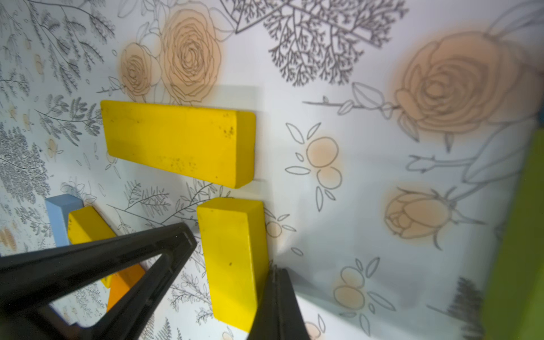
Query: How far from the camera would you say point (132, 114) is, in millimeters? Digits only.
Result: 96
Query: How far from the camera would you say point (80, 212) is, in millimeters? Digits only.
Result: 155
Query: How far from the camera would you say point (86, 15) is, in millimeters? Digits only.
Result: 118
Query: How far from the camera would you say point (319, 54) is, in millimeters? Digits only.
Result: 70
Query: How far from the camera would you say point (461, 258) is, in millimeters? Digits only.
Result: 65
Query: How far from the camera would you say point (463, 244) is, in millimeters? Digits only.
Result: 64
